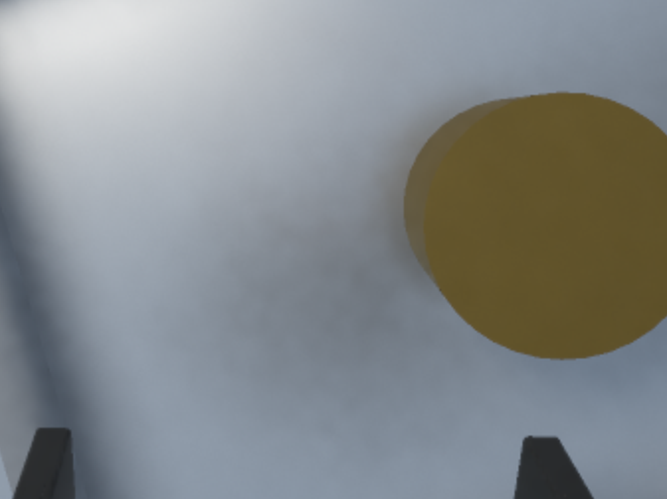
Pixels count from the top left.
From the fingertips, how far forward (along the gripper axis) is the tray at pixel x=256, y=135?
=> 8.8 cm
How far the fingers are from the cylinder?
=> 7.6 cm
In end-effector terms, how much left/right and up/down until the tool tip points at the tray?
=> Left: 0.5 cm, up: 3.4 cm
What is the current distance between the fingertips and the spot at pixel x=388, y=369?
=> 7.8 cm
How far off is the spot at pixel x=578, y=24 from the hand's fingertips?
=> 13.3 cm
